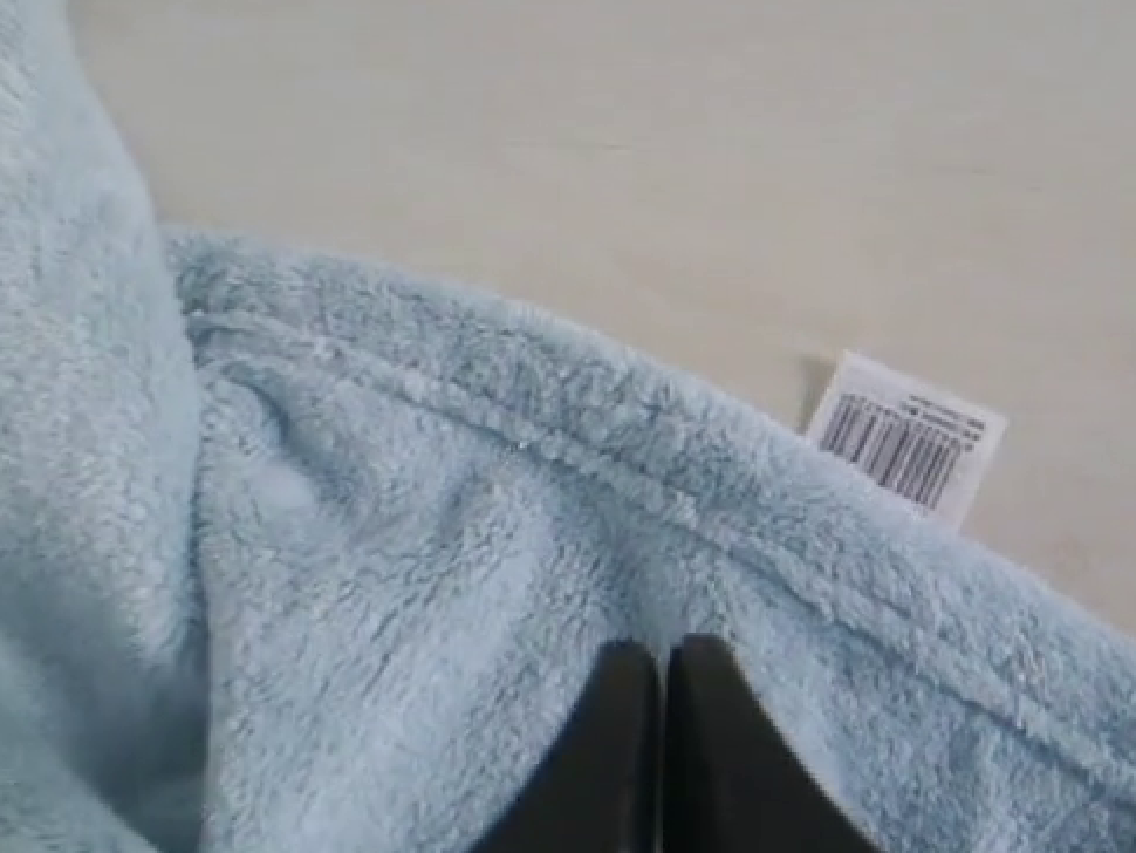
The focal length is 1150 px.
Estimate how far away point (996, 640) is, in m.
0.18
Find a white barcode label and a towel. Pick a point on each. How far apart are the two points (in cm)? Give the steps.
White barcode label: pixel (905, 432), depth ≈ 19.9 cm
Towel: pixel (392, 582), depth ≈ 19.9 cm
Difference across the image ≈ 9.2 cm
Depth difference = 19.9 - 19.9 = 0.0 cm
Straight-line distance = sqrt(difference across the image^2 + depth difference^2) = sqrt(9.2^2 + 0.0^2) = 9.2 cm
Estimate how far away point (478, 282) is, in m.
0.21
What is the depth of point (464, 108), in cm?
22.6
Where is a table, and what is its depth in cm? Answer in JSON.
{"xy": [858, 137], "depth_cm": 21.5}
